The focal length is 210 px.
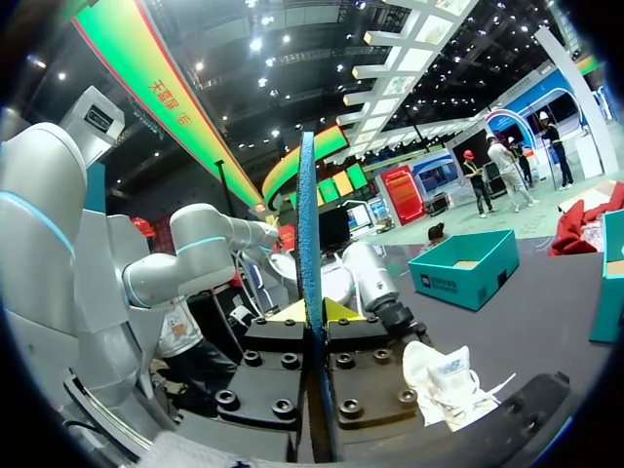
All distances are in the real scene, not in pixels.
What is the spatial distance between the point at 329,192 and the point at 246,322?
22.624 ft

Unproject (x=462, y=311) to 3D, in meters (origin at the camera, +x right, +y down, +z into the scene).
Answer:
(0.451, 0.264, 0.470)

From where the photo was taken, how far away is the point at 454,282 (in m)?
0.509

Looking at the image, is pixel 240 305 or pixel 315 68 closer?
pixel 240 305

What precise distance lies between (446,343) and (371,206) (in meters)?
7.981

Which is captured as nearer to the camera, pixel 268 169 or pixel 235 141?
pixel 235 141

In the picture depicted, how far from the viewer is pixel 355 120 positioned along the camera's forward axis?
7.258 m

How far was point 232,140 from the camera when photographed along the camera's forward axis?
647.9 cm

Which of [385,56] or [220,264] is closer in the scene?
[220,264]

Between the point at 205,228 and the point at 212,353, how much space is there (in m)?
1.300

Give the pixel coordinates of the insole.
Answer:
(309, 245)

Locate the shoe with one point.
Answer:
(444, 374)

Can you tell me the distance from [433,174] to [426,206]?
160.0cm

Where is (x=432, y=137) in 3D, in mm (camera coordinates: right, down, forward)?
(5756, -4247, 8284)

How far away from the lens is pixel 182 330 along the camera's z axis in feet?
3.302

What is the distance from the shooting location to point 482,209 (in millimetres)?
3615

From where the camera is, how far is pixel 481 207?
362.6 cm

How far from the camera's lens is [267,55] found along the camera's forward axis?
4075 millimetres

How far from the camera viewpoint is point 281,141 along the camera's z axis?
7.339 m
